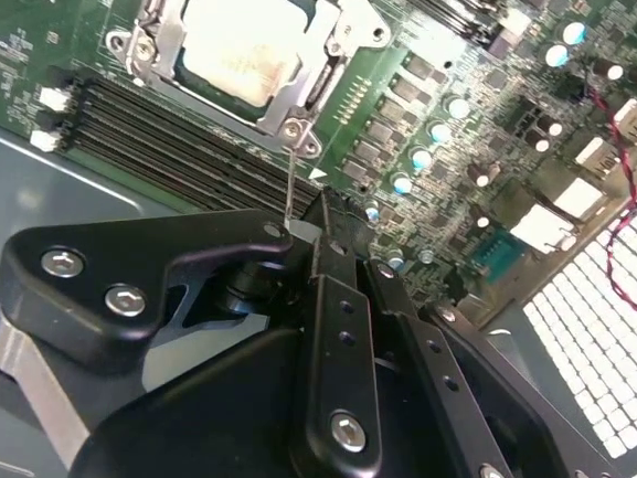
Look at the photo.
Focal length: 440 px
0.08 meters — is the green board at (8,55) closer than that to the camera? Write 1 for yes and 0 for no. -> 0
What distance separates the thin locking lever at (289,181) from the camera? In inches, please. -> 8.2 inches
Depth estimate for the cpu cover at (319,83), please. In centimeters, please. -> 18.5 centimeters
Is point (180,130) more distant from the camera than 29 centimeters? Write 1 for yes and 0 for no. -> 0
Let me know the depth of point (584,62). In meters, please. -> 0.183 meters
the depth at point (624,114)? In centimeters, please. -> 18.0 centimeters
